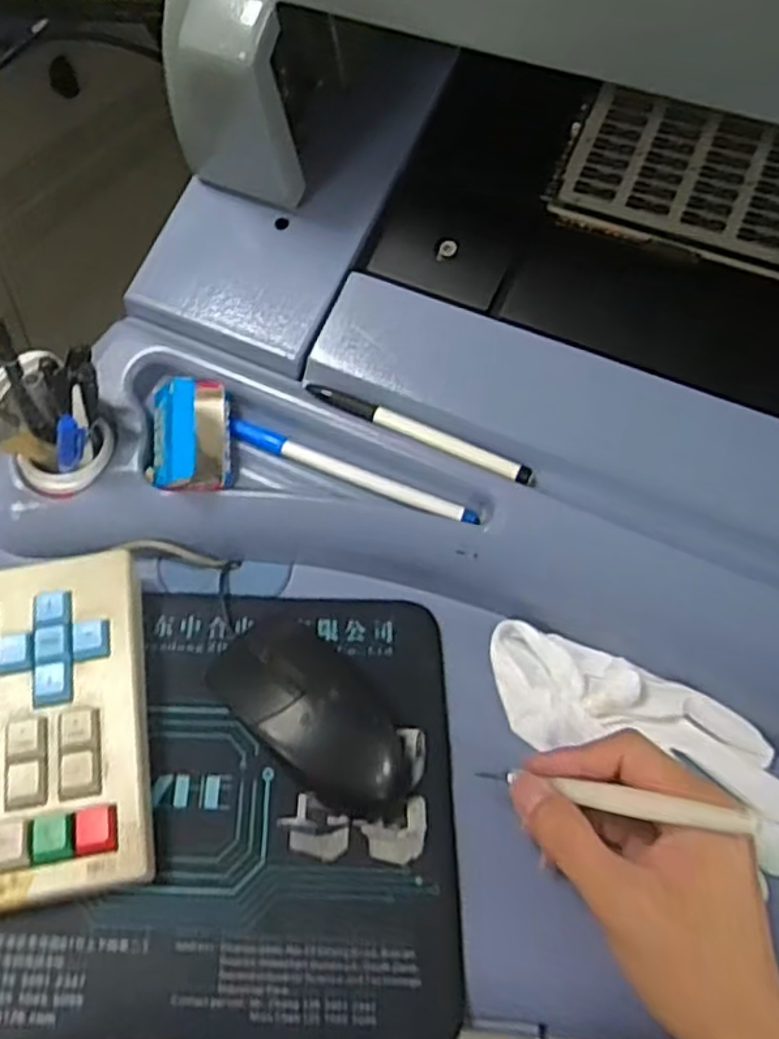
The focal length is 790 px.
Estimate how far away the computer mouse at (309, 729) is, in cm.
39.8
